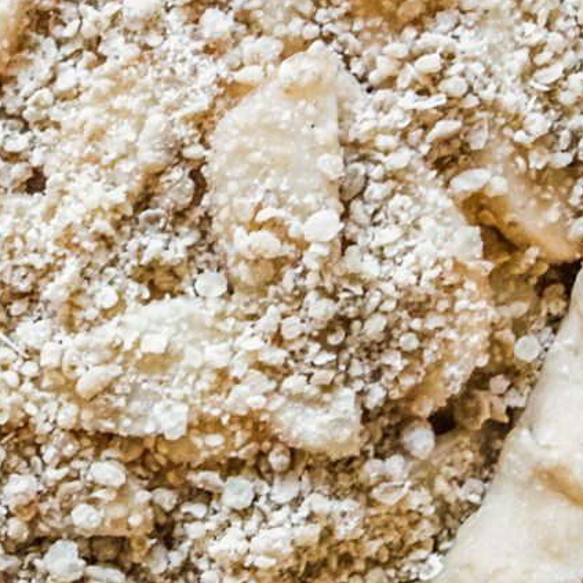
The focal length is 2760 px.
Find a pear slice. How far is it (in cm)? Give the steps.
Position in the image: (277, 164)
Edges: (241, 287), (314, 46)
Apparent size = √((314 - 241)² + (287 - 46)²) = 252 px
True size ≈ 5.1 cm
Distance = focal length × true size / apparent size = 2760 × 5.1 / 252 = 55.9 cm
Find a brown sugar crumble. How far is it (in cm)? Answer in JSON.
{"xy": [91, 178], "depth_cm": 56.9}
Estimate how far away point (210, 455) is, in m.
0.570
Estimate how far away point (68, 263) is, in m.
0.570
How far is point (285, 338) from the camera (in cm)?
56.5
